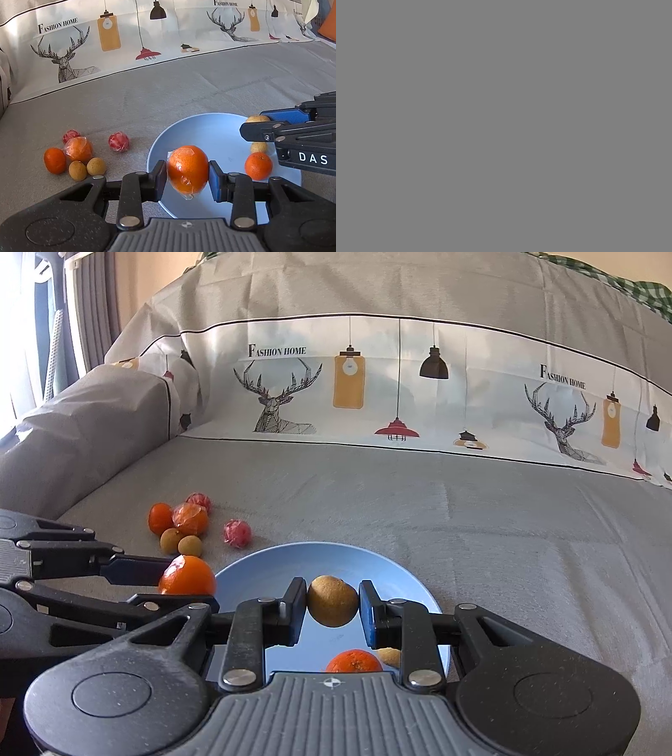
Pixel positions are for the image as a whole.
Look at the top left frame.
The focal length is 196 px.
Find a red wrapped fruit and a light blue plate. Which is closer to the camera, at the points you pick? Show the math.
Red wrapped fruit: pixel (118, 141), depth ≈ 26.4 cm
Light blue plate: pixel (201, 132), depth ≈ 30.3 cm
Compare the depths: 26.4 < 30.3
Closer to the camera: red wrapped fruit
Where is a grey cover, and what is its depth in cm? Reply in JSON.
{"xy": [167, 90], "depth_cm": 41.5}
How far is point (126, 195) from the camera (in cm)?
7.7
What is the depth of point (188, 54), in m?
0.576
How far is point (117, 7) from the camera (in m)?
0.499
